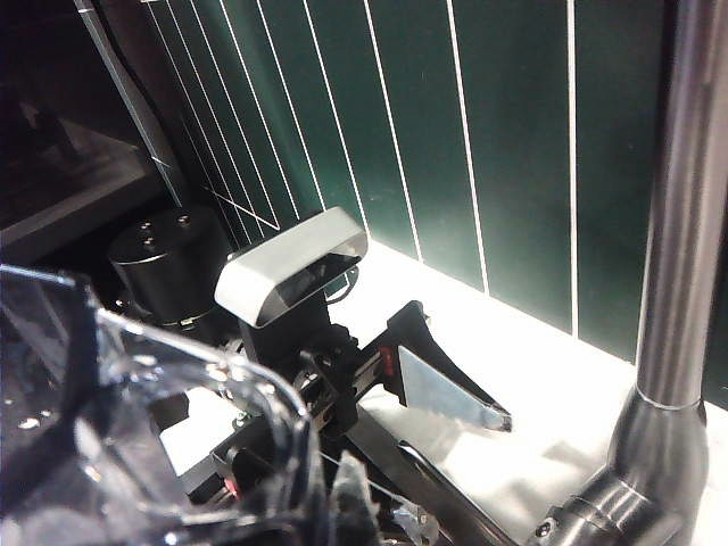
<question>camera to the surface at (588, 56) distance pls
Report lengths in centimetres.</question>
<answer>24.2</answer>
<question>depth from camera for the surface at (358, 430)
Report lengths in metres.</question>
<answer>0.401</answer>
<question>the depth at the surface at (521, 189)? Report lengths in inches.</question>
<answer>12.6</answer>
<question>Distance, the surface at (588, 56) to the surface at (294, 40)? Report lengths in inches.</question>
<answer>10.9</answer>
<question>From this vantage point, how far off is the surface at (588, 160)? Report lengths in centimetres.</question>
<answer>27.2</answer>
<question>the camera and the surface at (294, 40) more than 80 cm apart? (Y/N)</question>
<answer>N</answer>
